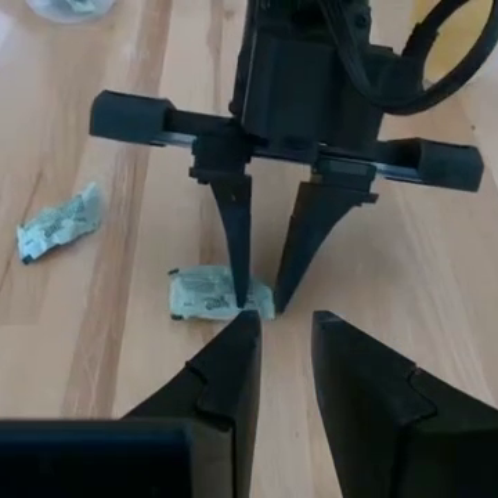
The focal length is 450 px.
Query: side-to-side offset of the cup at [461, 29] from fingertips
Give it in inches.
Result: Right: 5.7 in.
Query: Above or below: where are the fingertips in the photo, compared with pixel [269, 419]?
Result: Above.
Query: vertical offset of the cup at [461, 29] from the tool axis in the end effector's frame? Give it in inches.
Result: Up: 3.7 in.
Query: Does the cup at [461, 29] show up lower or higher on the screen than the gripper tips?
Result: Higher.
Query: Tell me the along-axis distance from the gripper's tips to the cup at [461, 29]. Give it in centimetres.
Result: Approximately 25.0 cm.
